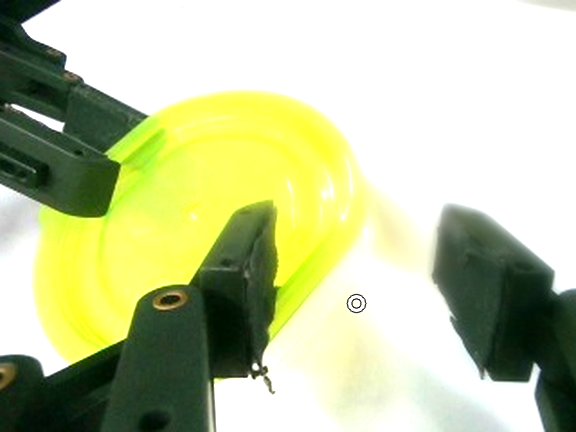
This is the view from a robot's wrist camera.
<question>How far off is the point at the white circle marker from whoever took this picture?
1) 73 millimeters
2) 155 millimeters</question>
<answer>2) 155 millimeters</answer>
